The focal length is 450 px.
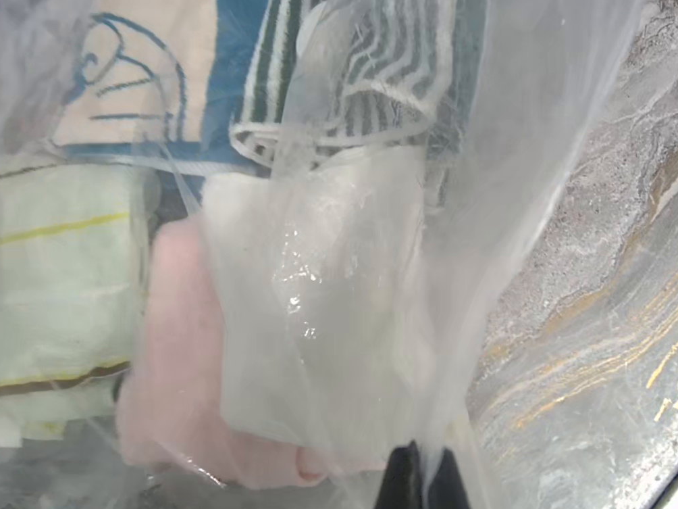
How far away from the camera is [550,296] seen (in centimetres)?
28.0

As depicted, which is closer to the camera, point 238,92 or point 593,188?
point 593,188

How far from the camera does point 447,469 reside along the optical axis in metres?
0.085

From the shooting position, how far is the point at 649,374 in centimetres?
25.1

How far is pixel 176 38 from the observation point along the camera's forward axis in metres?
0.382

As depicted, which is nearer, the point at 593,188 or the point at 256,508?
the point at 593,188

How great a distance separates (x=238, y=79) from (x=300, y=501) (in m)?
0.277

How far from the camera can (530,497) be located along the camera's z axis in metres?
0.268

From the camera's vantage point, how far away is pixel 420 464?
0.094 metres

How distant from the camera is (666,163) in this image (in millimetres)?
263

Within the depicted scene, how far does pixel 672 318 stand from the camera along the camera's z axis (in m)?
0.249

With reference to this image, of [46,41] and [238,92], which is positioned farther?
[46,41]

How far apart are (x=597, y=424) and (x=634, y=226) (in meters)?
0.120

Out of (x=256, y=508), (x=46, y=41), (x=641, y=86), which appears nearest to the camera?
(x=641, y=86)

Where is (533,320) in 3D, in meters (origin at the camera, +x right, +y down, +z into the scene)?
(0.128, 0.040, 0.282)

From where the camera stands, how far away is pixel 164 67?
0.381 m

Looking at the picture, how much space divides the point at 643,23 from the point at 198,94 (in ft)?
1.079

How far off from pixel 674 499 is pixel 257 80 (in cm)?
36.4

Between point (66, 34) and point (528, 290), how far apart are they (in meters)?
0.498

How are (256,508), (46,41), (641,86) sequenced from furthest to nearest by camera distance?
(46,41), (256,508), (641,86)

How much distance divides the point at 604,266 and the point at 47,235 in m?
0.372

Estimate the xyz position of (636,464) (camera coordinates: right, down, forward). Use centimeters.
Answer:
(17.6, 11.7, 24.8)

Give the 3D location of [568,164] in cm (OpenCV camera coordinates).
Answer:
(15.9, -5.8, 28.7)
